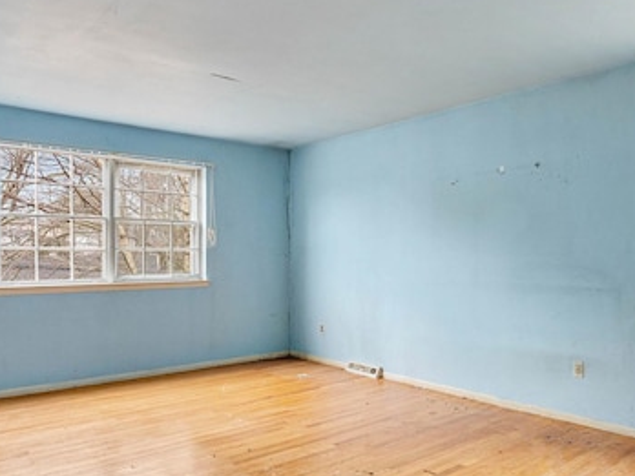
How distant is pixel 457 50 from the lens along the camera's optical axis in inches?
131

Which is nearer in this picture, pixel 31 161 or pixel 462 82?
pixel 462 82

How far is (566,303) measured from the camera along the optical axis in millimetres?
3725

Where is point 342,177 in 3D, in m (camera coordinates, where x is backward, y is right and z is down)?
(-5.81, 0.29, -0.64)

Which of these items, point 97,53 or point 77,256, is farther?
point 77,256

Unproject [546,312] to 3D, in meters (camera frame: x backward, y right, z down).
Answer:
(-3.85, 1.72, 0.56)

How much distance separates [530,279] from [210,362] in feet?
11.6

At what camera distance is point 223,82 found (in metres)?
4.10

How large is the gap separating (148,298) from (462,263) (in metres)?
3.12

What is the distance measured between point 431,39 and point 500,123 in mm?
1353

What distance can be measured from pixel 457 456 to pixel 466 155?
2.49 meters

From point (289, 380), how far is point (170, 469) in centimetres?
220

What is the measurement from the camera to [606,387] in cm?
347

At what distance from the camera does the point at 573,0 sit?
2.62m

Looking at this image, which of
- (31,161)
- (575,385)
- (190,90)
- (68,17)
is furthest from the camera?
(31,161)

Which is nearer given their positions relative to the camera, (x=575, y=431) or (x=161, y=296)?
(x=575, y=431)

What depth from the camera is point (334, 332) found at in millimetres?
5881

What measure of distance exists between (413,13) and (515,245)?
2.05 m

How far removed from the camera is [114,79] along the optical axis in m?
4.08

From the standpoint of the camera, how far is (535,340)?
391 centimetres

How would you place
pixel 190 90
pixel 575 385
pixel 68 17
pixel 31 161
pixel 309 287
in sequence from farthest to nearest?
pixel 309 287 > pixel 31 161 > pixel 190 90 > pixel 575 385 > pixel 68 17

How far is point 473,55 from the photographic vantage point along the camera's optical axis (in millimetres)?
3419

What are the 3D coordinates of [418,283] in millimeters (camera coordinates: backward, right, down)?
(-4919, 961, 428)
